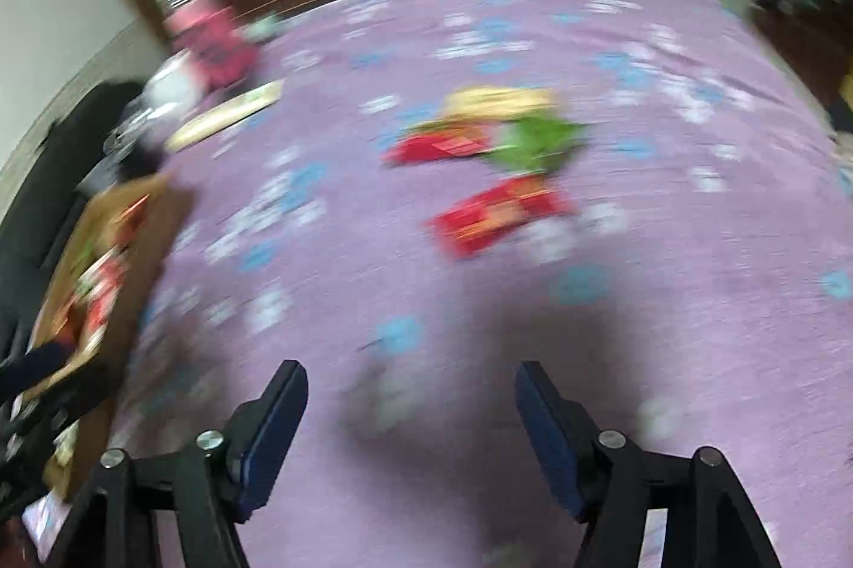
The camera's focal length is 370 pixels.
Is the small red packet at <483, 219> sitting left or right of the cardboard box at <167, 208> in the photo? right
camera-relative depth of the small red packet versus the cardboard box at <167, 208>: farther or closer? closer
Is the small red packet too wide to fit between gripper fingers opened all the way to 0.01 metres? yes
